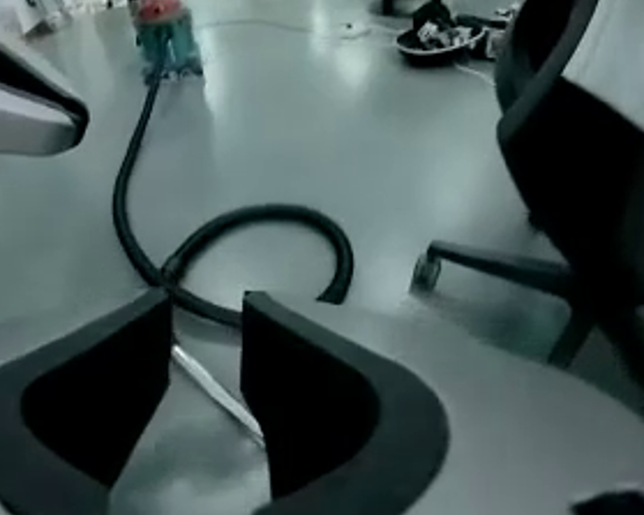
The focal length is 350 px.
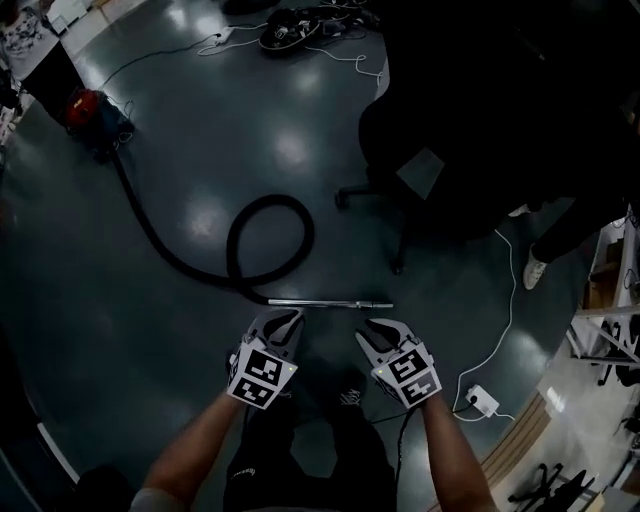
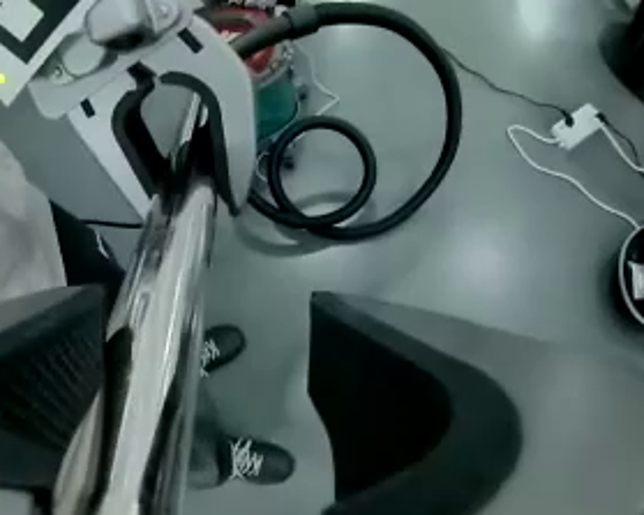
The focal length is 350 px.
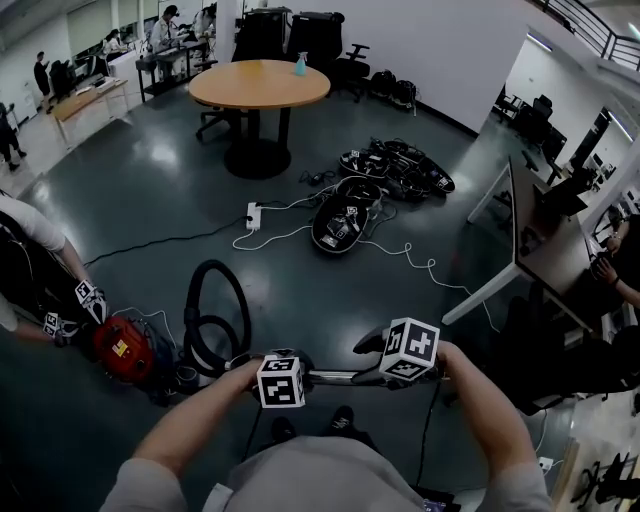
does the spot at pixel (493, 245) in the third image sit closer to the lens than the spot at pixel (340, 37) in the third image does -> Yep
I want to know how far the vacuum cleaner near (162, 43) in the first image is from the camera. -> 53.9 inches
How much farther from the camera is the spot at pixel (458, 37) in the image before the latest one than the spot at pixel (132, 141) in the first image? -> 8.5 inches
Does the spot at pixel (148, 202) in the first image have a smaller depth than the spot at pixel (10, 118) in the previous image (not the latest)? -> Yep
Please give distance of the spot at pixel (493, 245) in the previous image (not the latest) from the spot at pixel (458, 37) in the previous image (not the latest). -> 36.1 inches
